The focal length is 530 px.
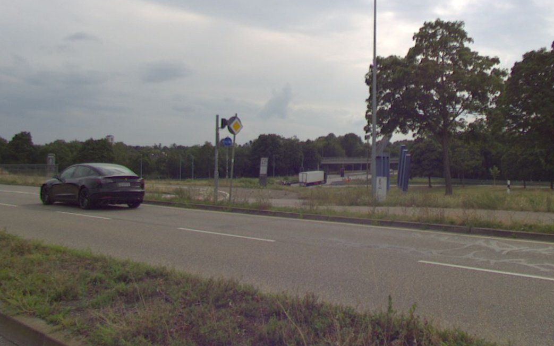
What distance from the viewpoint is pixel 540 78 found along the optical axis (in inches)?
1328

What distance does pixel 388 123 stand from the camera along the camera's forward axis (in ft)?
122

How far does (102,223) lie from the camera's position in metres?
13.2

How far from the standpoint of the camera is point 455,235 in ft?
36.8

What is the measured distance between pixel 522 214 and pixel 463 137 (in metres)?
21.3

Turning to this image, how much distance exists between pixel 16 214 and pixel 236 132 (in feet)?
22.4

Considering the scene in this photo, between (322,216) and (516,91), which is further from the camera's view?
(516,91)

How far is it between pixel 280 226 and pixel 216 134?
10330mm

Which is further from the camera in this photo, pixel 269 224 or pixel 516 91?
pixel 516 91

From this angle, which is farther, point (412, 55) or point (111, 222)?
point (412, 55)

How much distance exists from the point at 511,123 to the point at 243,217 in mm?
26547

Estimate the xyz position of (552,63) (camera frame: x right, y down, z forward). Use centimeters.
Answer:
(1855, -710, 3392)

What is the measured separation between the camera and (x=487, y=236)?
11132 mm

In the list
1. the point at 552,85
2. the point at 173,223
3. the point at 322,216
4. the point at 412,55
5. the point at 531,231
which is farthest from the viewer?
the point at 552,85

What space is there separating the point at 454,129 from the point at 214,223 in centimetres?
2631

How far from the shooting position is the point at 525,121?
113ft

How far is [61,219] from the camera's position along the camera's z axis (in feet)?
45.8

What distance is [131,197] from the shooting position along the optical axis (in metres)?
15.8

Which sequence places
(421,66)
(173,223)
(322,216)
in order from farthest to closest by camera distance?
1. (421,66)
2. (322,216)
3. (173,223)

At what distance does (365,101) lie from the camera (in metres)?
36.0

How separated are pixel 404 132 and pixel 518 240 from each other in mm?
22234

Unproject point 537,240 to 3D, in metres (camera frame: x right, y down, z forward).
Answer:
(5.33, 1.34, 10.51)

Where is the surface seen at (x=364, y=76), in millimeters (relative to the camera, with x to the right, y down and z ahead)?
(5506, -5859, 32516)
